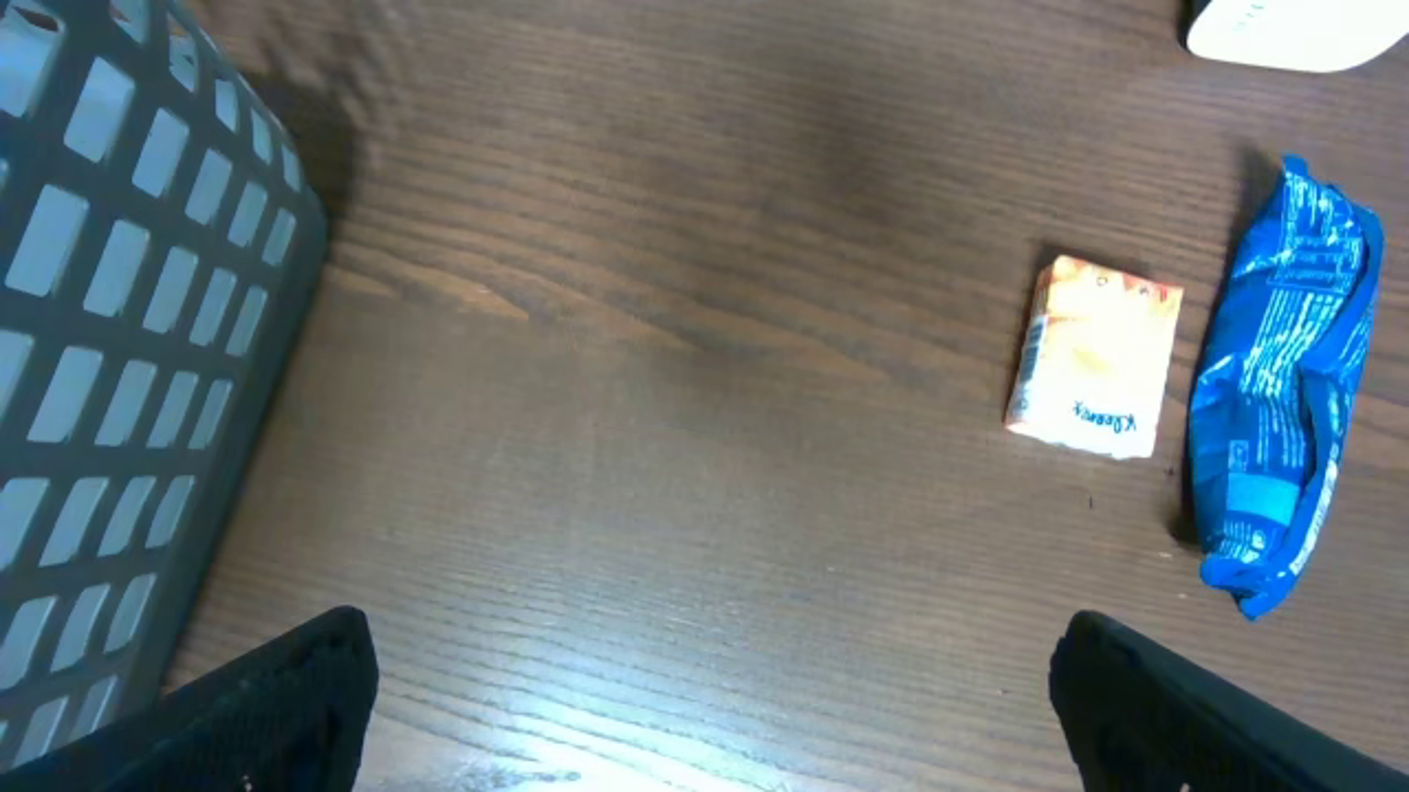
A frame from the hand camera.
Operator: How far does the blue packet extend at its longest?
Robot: Lengthwise, the blue packet comes in at around 0.175 metres.
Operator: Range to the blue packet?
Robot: The estimated depth of the blue packet from the camera is 0.301 metres.
